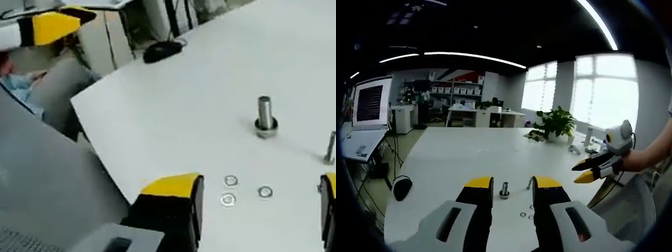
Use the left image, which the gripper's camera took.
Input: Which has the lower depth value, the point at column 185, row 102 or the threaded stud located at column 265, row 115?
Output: The threaded stud located at column 265, row 115.
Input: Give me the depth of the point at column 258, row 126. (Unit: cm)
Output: 34.1 cm.
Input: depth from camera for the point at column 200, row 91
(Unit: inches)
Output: 18.6 in.
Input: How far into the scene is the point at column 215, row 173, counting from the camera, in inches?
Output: 12.9 in.
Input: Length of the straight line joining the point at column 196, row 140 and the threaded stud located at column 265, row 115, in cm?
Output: 11.9 cm.
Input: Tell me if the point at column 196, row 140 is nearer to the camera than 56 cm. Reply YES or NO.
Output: YES.
